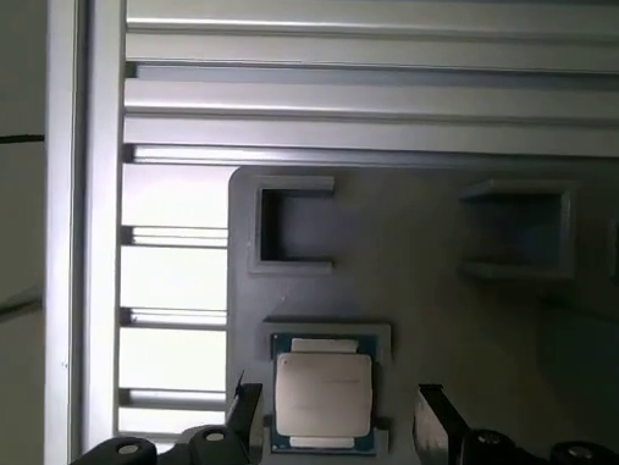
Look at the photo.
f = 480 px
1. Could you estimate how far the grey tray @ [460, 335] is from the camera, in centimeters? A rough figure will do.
about 22 centimeters
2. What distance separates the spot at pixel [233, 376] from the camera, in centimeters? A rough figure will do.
about 22 centimeters
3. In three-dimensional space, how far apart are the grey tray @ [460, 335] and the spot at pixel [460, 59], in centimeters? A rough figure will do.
about 13 centimeters
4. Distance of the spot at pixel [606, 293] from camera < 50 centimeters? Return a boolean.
true
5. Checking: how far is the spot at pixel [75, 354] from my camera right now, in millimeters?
about 231 millimeters
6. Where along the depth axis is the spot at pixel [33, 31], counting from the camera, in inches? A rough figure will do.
about 42 inches
